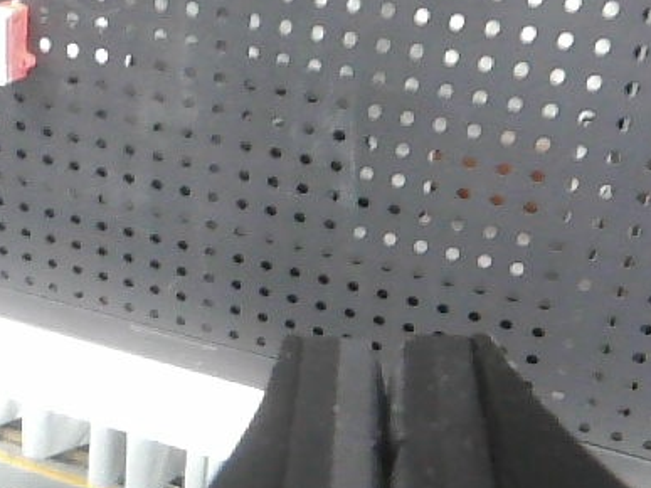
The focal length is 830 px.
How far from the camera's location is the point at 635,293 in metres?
0.39

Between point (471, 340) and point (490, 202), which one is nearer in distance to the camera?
point (471, 340)

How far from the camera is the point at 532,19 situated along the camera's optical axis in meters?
0.35

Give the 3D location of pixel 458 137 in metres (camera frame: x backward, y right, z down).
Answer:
(-0.382, 0.062, -0.049)

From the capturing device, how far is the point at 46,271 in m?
0.49

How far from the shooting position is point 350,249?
424 millimetres

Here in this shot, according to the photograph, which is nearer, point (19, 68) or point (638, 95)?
point (638, 95)

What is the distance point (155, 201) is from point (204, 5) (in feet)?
0.36

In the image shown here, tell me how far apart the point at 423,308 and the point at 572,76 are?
0.459 ft

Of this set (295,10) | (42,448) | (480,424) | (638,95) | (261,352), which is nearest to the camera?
(480,424)

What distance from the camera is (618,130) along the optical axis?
1.168 feet

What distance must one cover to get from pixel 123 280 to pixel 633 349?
27.4 cm

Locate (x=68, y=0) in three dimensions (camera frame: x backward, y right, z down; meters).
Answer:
(-0.417, -0.127, -0.121)

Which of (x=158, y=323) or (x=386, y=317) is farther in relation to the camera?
(x=158, y=323)

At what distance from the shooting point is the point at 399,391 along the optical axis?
9.8cm

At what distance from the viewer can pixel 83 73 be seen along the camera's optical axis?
432 mm

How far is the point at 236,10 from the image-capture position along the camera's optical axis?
39.1 cm

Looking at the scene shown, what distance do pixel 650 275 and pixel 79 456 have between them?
1416mm

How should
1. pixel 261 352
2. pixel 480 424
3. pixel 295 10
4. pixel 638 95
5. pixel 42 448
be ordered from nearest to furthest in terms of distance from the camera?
pixel 480 424
pixel 638 95
pixel 295 10
pixel 261 352
pixel 42 448

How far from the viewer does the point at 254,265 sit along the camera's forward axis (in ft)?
1.47

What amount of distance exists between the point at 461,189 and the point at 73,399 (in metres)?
0.25

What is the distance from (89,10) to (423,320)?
227mm

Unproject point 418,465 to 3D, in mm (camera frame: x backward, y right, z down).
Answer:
(-83, 9, 22)
